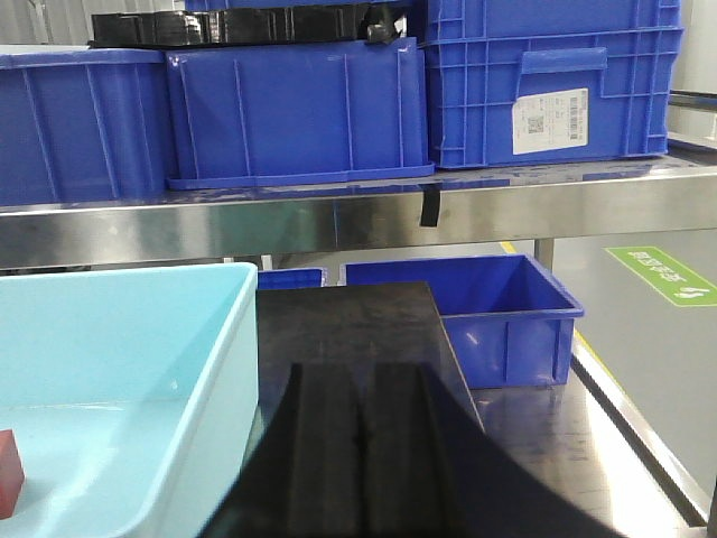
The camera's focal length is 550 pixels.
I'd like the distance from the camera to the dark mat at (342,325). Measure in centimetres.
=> The dark mat at (342,325) has a depth from the camera of 52 cm.
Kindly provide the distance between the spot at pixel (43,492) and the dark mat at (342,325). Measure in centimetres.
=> Between the spot at pixel (43,492) and the dark mat at (342,325), the distance is 27 cm.
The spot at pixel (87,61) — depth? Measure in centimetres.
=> Relative to the camera, the spot at pixel (87,61) sits at a depth of 59 cm.
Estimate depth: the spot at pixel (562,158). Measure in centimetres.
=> Looking through the camera, the spot at pixel (562,158) is about 76 cm away.
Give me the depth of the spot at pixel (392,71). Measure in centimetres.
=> In camera coordinates, the spot at pixel (392,71) has a depth of 71 cm.
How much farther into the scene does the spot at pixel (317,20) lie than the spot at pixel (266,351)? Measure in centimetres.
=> How much farther the spot at pixel (317,20) is than the spot at pixel (266,351) from the camera: 19 cm.
